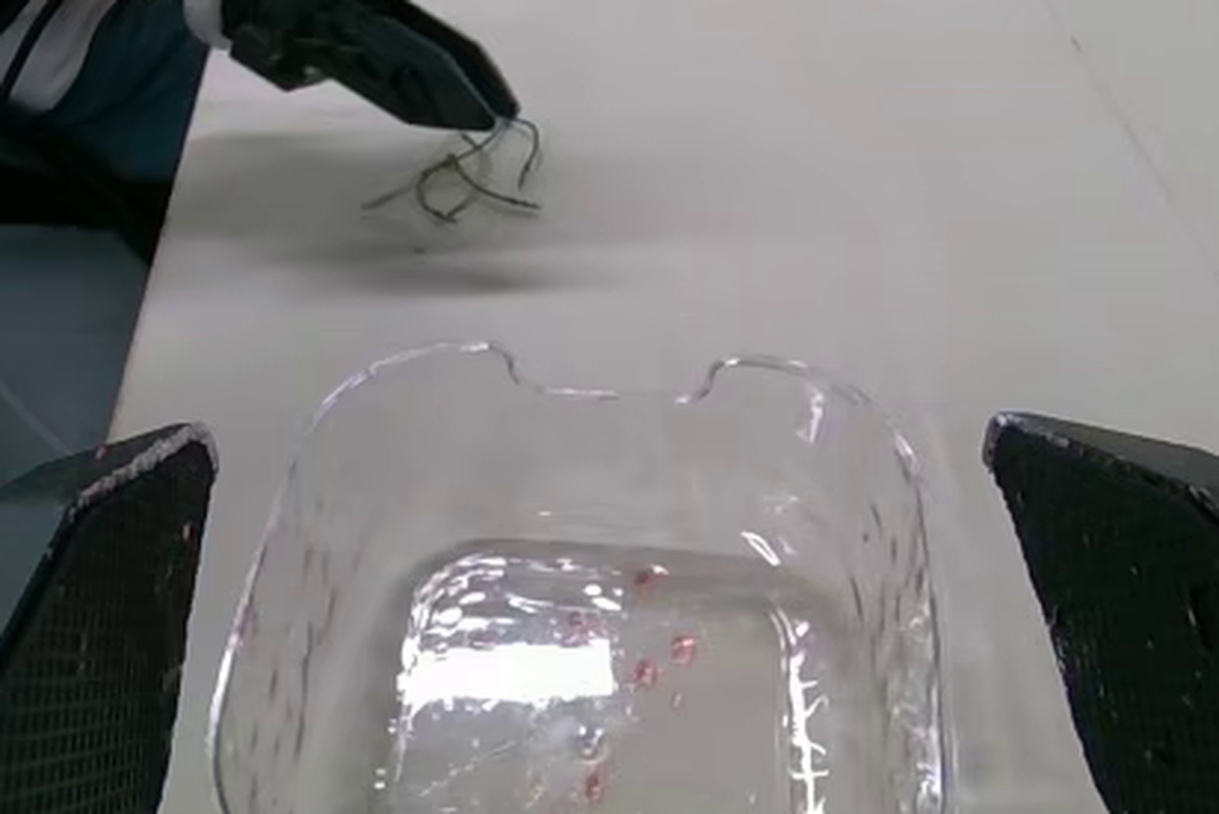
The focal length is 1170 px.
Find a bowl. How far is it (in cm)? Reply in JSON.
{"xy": [578, 703], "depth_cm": 31.5}
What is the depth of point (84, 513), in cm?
7.3
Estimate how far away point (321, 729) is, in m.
0.316
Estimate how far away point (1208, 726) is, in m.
0.072
